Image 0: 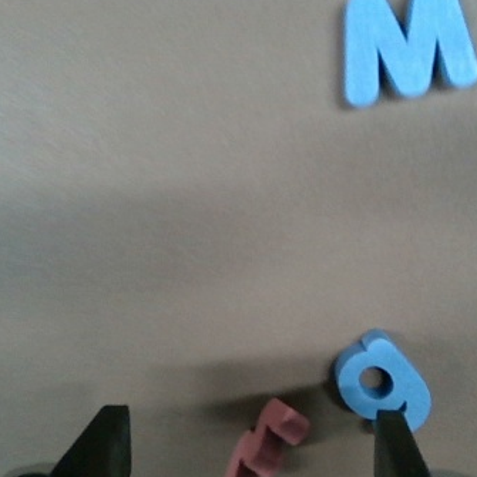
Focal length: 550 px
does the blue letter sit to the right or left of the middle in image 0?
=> Right
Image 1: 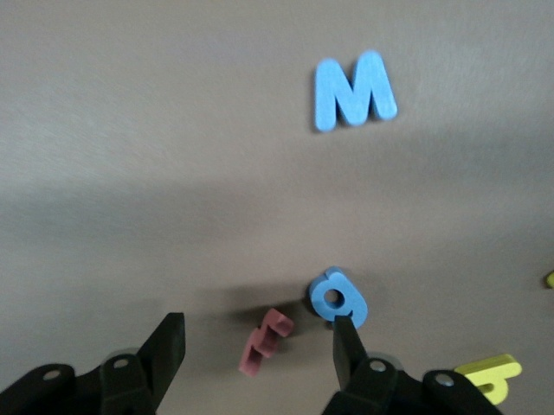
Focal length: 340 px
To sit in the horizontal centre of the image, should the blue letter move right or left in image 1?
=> Left
